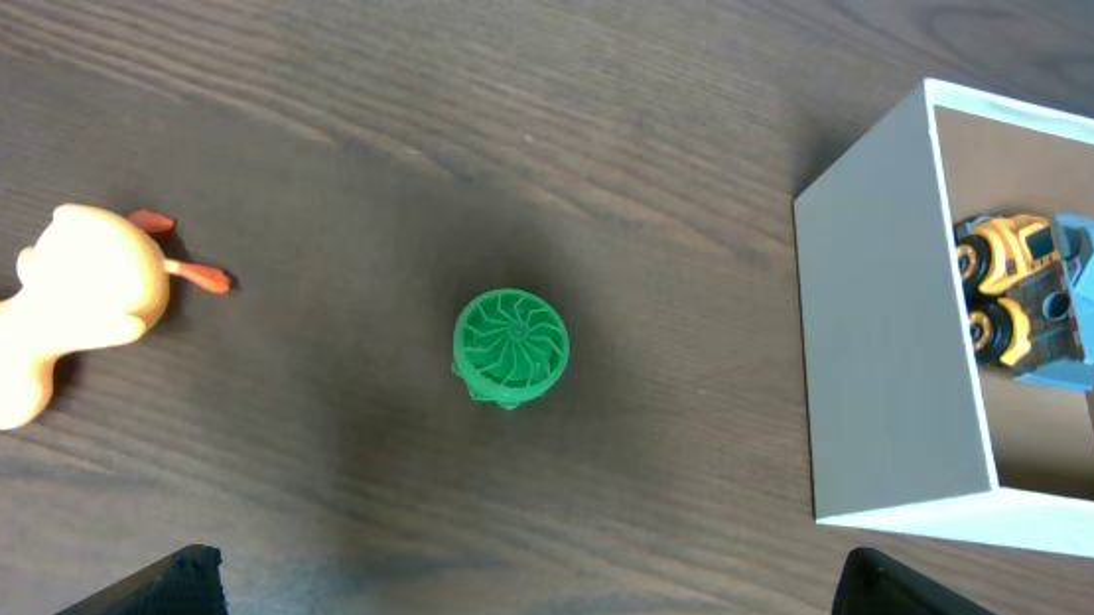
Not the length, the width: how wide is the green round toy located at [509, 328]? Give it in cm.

5.3

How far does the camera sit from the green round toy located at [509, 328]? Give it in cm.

28.3

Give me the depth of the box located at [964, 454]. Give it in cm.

23.0

